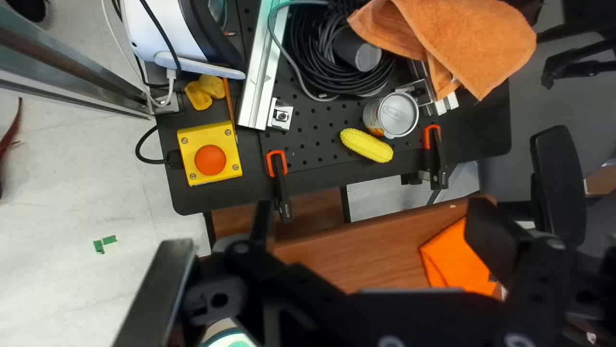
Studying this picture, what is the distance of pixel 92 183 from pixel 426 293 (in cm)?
128.1

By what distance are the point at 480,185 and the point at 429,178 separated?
446 millimetres

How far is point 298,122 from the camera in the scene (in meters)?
0.56

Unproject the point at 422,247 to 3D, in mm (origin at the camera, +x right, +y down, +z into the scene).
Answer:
(199, 128, 613)

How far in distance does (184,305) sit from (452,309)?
0.07 metres

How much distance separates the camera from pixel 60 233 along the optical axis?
114.3 cm

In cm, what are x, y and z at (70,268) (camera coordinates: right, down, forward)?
(-78.2, 31.2, 116.4)

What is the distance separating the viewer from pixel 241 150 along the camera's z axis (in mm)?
549

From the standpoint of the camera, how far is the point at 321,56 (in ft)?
1.76

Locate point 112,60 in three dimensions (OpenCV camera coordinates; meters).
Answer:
(-0.613, -0.355, 1.109)

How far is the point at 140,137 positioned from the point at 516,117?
111.6cm

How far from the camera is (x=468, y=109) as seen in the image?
2.052ft

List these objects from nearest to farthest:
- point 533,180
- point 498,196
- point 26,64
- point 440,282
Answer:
1. point 26,64
2. point 440,282
3. point 533,180
4. point 498,196

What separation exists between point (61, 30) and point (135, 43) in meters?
0.92

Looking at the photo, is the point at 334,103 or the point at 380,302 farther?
the point at 334,103

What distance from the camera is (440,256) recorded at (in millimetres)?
611

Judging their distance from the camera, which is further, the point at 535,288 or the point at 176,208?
the point at 176,208

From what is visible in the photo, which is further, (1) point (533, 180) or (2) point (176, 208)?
(1) point (533, 180)

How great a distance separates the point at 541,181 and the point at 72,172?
128.9 cm

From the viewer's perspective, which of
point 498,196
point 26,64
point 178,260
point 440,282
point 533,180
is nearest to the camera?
point 178,260

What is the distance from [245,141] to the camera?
549 millimetres

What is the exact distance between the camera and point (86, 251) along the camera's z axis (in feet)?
3.84

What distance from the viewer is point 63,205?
44.70 inches
